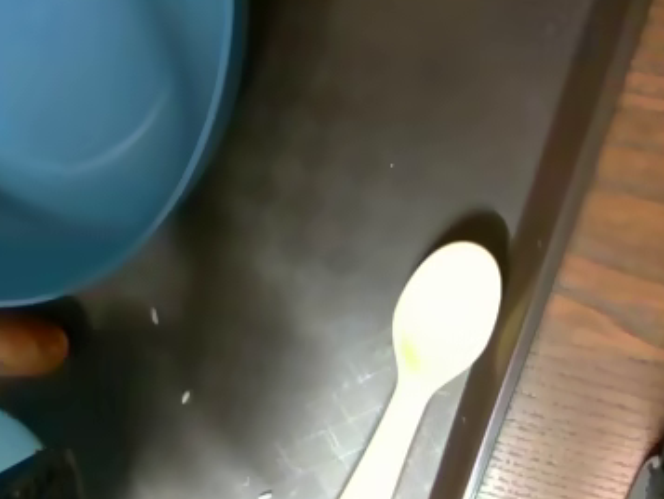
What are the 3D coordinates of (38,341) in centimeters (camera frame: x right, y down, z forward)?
(-11.8, 3.7, 24.6)

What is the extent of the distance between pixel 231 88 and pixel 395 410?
0.404ft

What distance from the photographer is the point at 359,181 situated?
0.213 m

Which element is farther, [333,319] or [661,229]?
[333,319]

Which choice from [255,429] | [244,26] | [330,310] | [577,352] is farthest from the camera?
[255,429]

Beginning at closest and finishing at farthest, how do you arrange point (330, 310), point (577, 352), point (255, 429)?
point (577, 352), point (330, 310), point (255, 429)

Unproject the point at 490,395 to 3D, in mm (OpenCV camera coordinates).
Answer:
(56, 52, 210)

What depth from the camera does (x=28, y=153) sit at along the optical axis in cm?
24.8

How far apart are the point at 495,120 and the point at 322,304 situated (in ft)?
0.294

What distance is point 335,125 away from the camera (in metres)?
0.212

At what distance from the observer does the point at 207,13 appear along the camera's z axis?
0.681 ft

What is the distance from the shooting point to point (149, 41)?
0.730 feet

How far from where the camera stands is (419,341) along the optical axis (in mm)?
209

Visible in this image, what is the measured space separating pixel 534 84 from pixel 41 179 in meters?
0.191

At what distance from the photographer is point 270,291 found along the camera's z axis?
232 millimetres

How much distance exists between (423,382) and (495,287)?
0.043m

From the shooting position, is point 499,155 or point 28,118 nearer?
point 499,155

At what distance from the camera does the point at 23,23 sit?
9.32 inches

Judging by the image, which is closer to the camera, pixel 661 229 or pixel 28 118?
pixel 661 229

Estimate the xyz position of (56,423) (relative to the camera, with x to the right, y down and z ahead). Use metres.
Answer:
(-0.125, 0.079, 0.276)

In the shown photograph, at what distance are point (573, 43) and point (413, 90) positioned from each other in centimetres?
5.1

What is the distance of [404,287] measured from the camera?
0.216m

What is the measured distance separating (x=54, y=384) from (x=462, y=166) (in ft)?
0.661
